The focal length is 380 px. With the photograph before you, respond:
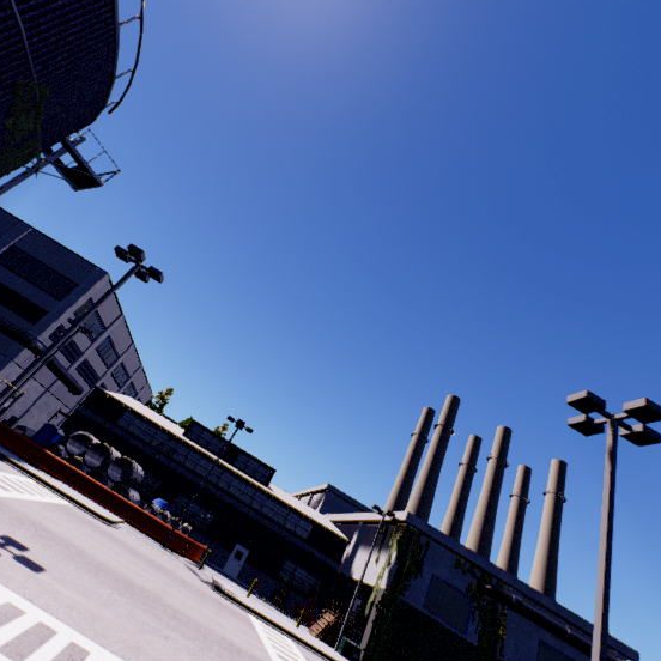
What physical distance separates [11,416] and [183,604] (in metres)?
28.3

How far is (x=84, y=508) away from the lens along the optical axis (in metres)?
22.6

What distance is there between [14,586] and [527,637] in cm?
3798

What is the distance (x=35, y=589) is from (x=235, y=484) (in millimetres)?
31890

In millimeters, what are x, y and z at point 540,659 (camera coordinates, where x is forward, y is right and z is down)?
(31738, 16448, 25883)

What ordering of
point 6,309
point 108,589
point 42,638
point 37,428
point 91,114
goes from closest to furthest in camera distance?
point 42,638
point 108,589
point 91,114
point 6,309
point 37,428

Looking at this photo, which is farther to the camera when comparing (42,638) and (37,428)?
(37,428)

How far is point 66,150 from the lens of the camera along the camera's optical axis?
48.5ft

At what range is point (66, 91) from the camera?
431 inches

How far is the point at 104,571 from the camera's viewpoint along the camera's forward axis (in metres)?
12.8

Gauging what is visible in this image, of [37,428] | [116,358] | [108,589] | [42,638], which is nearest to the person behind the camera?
[42,638]

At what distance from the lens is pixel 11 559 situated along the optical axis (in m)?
8.99

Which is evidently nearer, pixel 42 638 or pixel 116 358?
pixel 42 638

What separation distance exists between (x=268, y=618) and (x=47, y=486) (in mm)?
15389

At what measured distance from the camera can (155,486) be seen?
36.2 meters

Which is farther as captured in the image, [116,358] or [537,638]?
[116,358]

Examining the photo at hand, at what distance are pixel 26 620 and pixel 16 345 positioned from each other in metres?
29.5

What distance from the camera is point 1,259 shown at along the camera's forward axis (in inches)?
1241

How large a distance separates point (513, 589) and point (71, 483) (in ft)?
117

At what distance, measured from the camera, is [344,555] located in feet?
137

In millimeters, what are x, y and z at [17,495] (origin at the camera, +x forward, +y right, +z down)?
(15927, -13385, 6983)

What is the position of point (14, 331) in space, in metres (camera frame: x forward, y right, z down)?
(28.14, -24.11, 0.00)

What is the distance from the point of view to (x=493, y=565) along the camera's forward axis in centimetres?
3244
